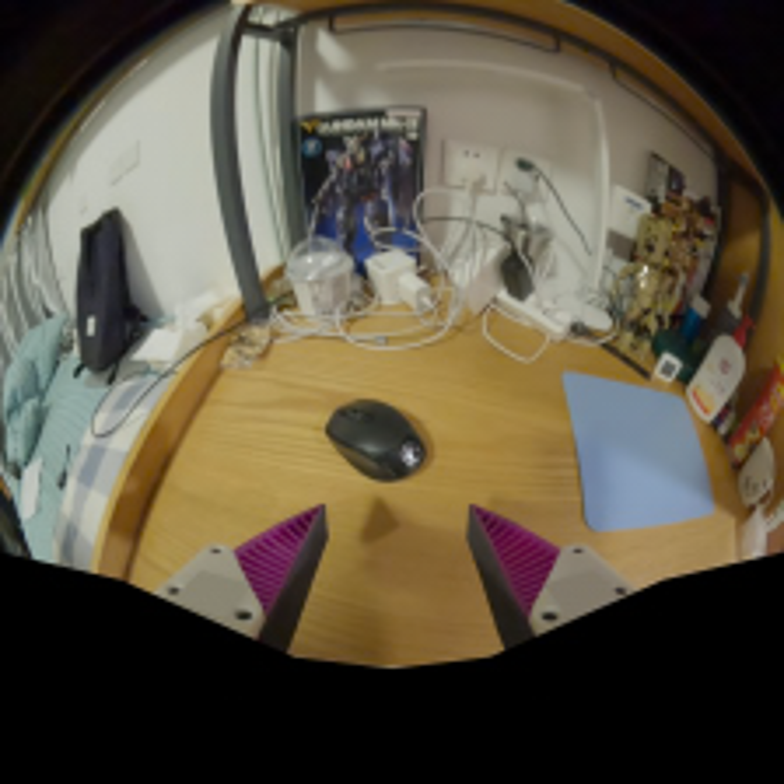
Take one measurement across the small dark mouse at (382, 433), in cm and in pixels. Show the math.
Real span ≈ 6.2 cm
Edges: (352, 464), (402, 415)
Span in the image = √((402 - 352)² + (464 - 415)²) = 70 px
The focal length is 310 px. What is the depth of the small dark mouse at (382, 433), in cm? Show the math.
Distance from the camera = focal length · real span / span in the image = 310 · 6.2 / 70 = 27.5 cm
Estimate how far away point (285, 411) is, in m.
0.32
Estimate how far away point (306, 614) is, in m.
0.18
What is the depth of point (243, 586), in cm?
7.5
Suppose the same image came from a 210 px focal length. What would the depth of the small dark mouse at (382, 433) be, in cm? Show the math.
Distance from the camera = focal length · real span / span in the image = 210 · 6.2 / 70 = 18.6 cm
